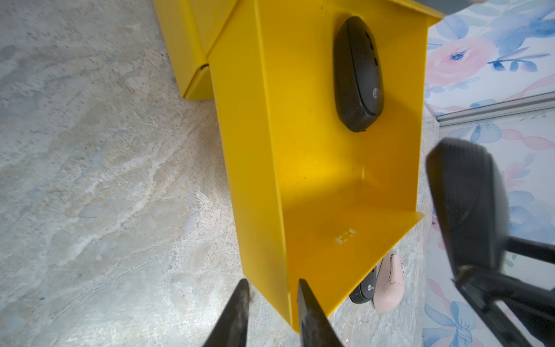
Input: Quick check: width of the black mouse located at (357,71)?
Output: 4.5 centimetres
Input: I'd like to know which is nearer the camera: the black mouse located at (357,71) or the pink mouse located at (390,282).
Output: The black mouse
